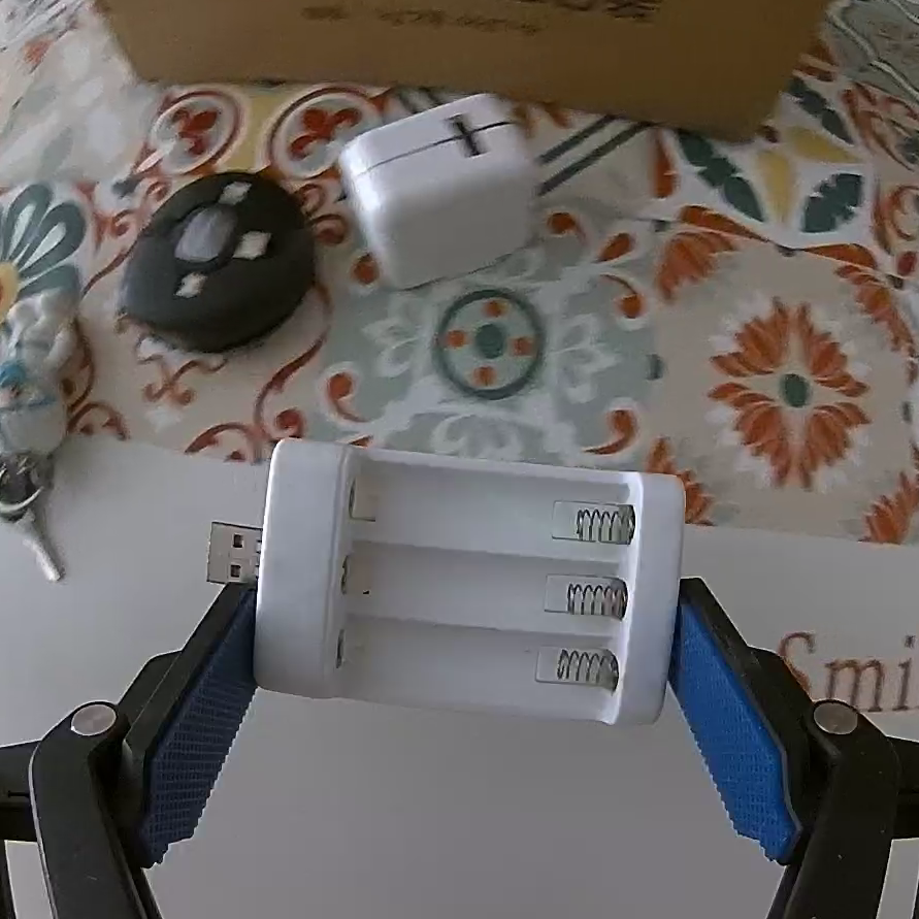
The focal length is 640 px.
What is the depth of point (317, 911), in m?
0.135
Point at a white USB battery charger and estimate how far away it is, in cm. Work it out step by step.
Position in the image: (411, 579)
Edge pixels: (430, 707), (454, 458)
Span in pixels = sqrt((454 - 430)^2 + (707 - 458)^2) = 250 px
Real span ≈ 4.4 cm
Depth = focal length * real span / span in pixels = 640 * 4.4 / 250 = 11.3 cm
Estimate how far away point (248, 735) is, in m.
0.148
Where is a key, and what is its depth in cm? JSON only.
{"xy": [21, 481], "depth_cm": 15.9}
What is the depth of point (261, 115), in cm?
19.9
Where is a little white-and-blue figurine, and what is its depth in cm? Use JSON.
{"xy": [27, 416], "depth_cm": 14.8}
